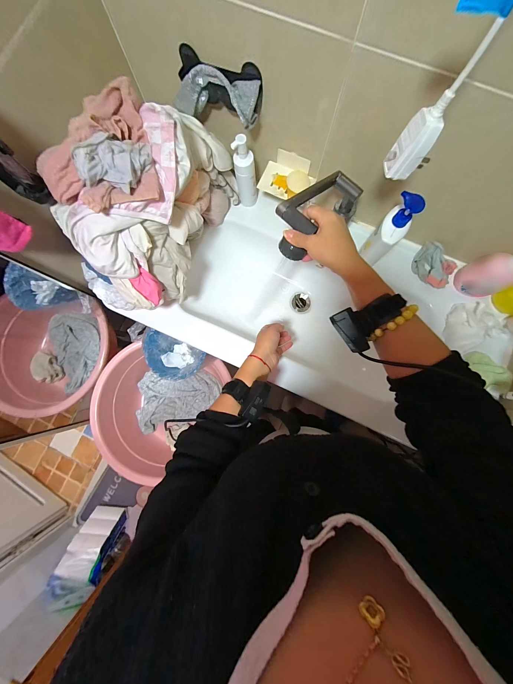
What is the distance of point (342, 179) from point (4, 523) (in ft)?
6.163

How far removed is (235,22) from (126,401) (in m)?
0.993

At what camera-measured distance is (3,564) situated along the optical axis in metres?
0.981

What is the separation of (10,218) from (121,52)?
15.66 inches

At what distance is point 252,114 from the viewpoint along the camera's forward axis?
17.38 inches

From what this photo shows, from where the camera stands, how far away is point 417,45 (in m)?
0.309

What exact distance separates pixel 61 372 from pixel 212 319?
2.430 feet

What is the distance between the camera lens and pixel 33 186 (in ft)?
1.351

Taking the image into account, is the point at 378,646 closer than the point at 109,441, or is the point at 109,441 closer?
the point at 378,646

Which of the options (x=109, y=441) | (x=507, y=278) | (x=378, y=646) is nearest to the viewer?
(x=378, y=646)

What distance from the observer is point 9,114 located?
1.233ft

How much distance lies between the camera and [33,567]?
102.4cm

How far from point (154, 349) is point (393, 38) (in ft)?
2.460

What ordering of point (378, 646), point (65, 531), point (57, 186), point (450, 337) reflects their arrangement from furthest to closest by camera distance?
point (65, 531), point (450, 337), point (57, 186), point (378, 646)

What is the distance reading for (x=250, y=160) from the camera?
522mm

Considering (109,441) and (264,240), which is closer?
(264,240)

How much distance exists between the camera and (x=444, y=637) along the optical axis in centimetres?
13.3

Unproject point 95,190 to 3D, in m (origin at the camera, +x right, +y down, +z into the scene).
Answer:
(-0.254, -0.239, 0.372)

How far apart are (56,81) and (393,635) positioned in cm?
81.4

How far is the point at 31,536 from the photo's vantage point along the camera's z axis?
1098 mm

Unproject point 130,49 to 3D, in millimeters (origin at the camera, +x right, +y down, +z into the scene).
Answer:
(-244, -566, 458)

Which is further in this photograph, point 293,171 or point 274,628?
point 293,171

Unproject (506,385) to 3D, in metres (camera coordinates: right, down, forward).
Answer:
(0.563, 0.098, 0.533)
